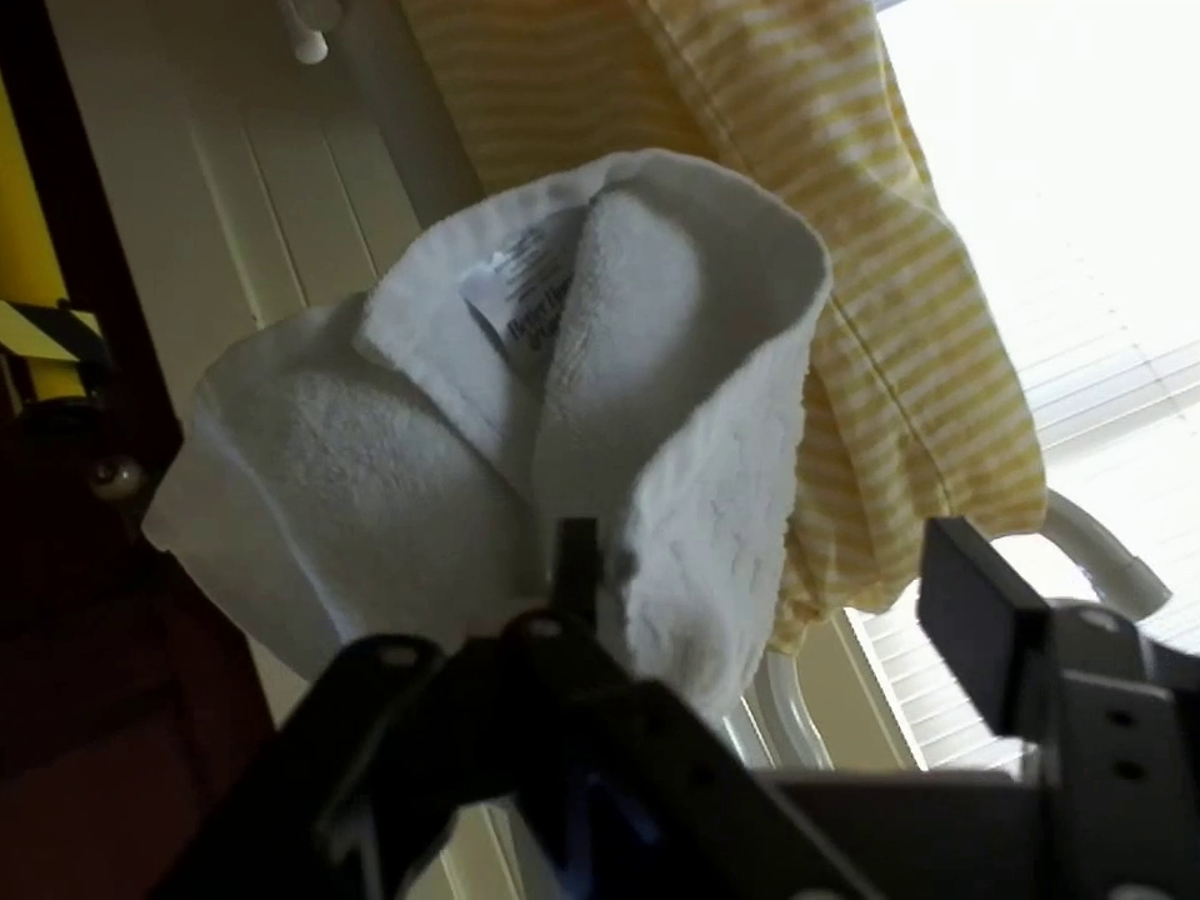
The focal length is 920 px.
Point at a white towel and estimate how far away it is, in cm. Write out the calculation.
Position in the image: (369, 480)
Edge pixels: (208, 369), (796, 465)
Apparent span = sqrt((796 - 208)^2 + (465 - 369)^2) = 596 px
Physical span: about 13.8 cm
Depth = focal length * physical span / apparent span = 920 * 13.8 / 596 = 21.3 cm
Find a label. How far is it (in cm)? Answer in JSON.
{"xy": [525, 296], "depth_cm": 24.3}
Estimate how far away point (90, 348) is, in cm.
72.4
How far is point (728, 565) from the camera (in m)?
0.192
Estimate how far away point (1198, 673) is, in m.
0.118
